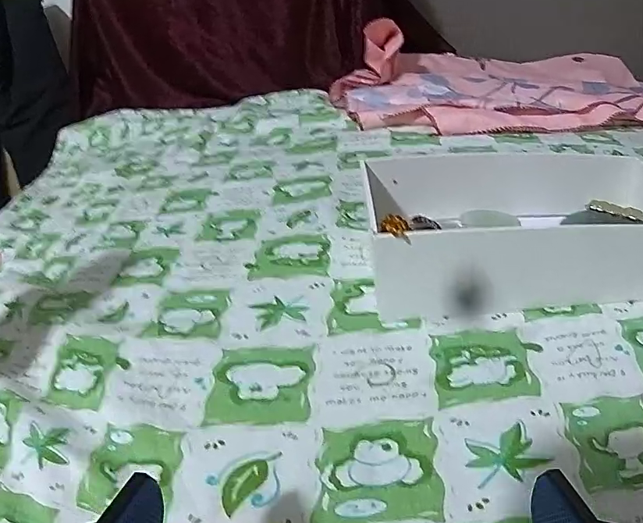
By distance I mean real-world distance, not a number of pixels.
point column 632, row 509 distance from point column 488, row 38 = 82.8 cm
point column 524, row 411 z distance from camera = 16.5 cm
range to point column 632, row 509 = 12.0 cm
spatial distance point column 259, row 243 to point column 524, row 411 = 18.7 cm
